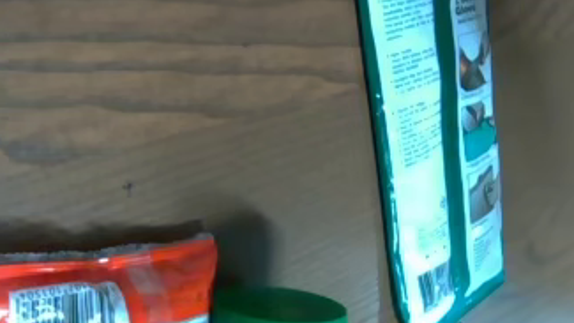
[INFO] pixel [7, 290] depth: 185 millimeters
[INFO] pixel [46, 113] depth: 217 millimeters
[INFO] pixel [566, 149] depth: 591 millimeters
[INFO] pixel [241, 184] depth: 290 millimeters
